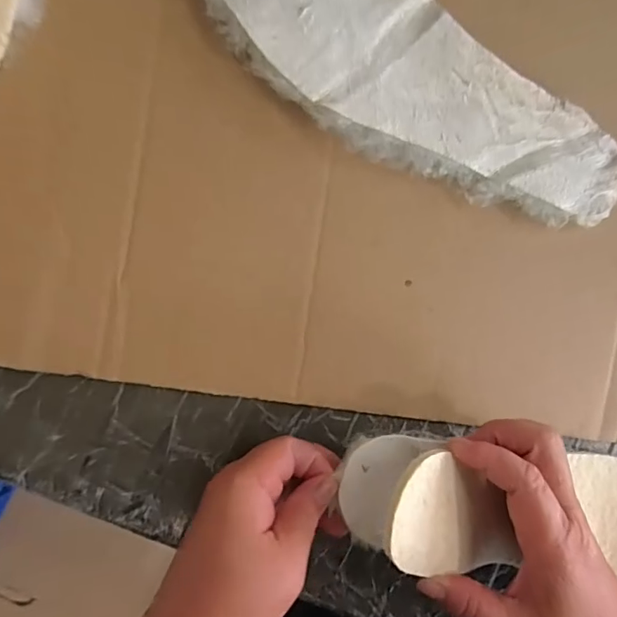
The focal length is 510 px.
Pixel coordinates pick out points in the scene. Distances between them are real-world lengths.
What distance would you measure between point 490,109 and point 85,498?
342mm

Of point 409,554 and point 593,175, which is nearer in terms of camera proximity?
point 409,554

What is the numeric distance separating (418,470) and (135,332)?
7.31 inches

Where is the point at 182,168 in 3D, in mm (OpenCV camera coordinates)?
(-75, -83, 318)

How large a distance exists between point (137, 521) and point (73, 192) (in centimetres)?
19.9

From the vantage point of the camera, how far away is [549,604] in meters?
0.231

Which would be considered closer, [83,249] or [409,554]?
[409,554]

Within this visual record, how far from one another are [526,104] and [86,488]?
0.357 metres

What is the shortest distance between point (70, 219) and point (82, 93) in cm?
7.3

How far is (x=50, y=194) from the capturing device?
1.009 feet

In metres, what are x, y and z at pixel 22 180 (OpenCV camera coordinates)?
(-0.163, -0.072, 0.307)

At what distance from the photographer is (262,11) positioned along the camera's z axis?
0.304m

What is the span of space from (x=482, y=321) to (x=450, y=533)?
0.138 meters

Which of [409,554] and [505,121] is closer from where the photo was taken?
[409,554]

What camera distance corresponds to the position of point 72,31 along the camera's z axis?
0.310 metres

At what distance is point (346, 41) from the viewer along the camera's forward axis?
0.308 metres

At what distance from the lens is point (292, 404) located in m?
0.320

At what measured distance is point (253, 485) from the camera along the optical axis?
252 millimetres

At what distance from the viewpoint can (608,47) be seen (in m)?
0.341

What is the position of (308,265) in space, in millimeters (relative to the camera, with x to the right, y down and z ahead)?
(1, -26, 322)

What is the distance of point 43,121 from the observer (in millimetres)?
307
